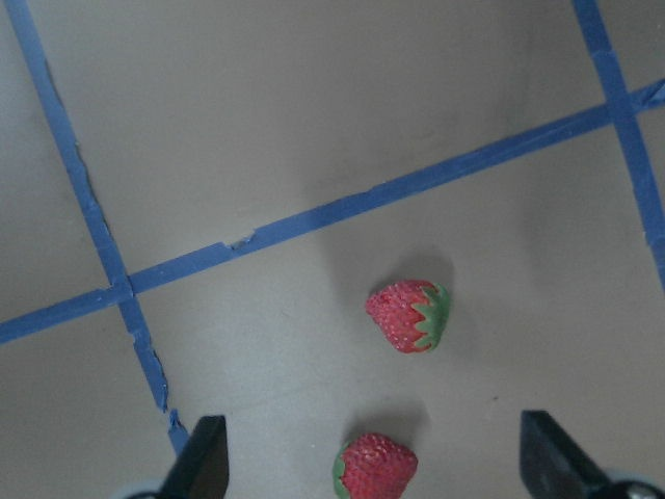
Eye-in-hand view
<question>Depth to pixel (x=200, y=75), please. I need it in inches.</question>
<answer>Somewhere near 8.7 in.</answer>
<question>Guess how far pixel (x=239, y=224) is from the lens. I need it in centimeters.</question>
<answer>Pixel (x=239, y=224) sits about 22.6 cm away.</answer>
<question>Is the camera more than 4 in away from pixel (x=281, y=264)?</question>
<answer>yep</answer>
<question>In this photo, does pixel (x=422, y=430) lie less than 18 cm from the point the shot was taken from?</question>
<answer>nope</answer>
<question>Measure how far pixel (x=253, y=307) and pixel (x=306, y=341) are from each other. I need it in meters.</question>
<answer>I get 0.030 m.</answer>
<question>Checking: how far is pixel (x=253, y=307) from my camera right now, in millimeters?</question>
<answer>Estimated at 230 mm.</answer>
